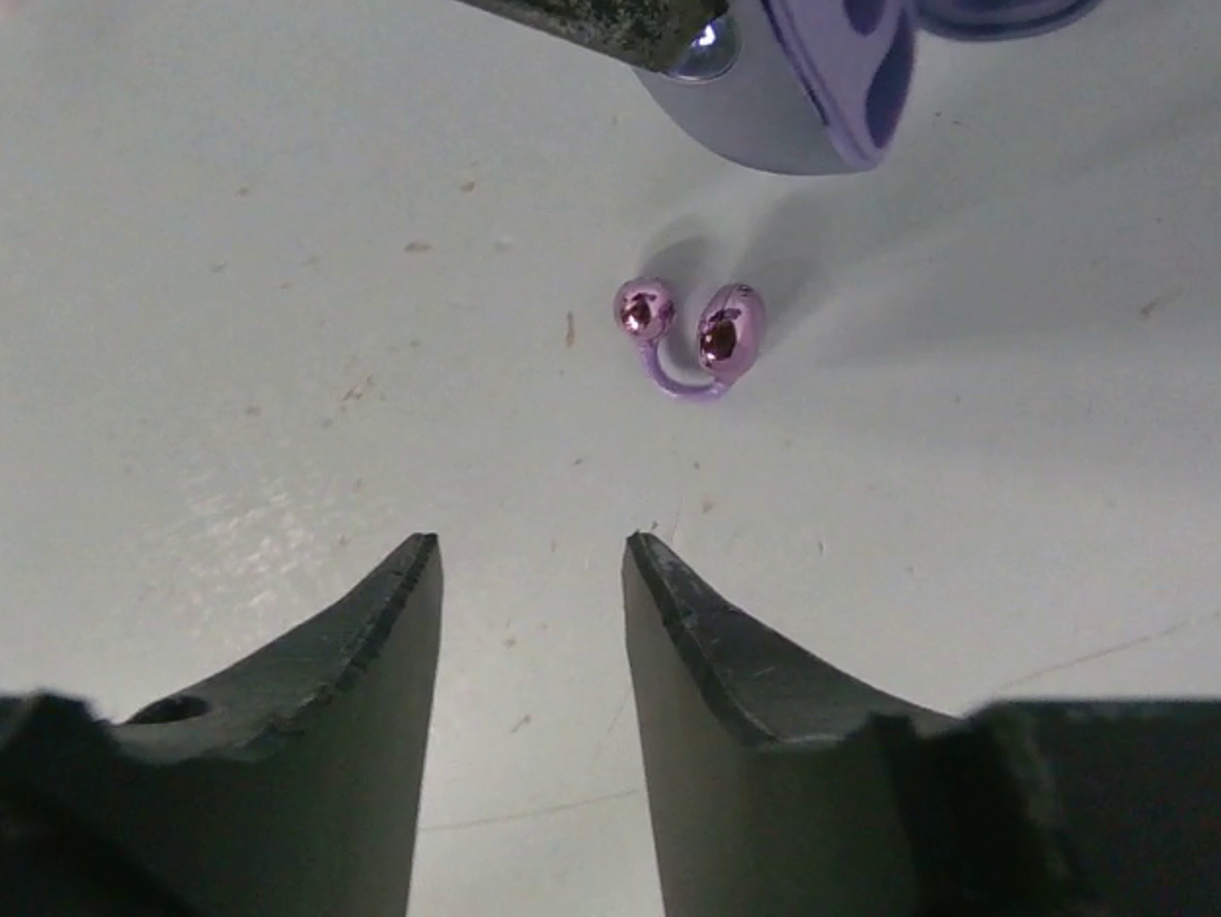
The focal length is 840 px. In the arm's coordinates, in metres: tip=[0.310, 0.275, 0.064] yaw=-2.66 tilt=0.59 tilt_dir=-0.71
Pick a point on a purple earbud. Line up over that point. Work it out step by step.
Purple earbud: pixel (732, 320)
Going straight down, the gripper lands at: (581, 462)
Gap right in the image ≈ 0.031 m
Gap up in the image ≈ 0.036 m
Image right, in the arm's axes = (cos(yaw), sin(yaw)) = (cos(-2.66), sin(-2.66)) = (-0.886, -0.463)
Image up, in the arm's axes = (-sin(yaw), cos(yaw)) = (0.463, -0.886)
Move = gap right · image right + gap up · image up = 0.031 · (-0.886, -0.463) + 0.036 · (0.463, -0.886) = (-0.011, -0.046) m
Target = tip + move = (0.310, 0.275) + (-0.011, -0.046) = (0.299, 0.229) m
Length of the move = √((-0.011)² + (-0.046)²) = 0.047 m
Already lined up (within 0.02 m)? 0.047 ≥ 0.02, so no
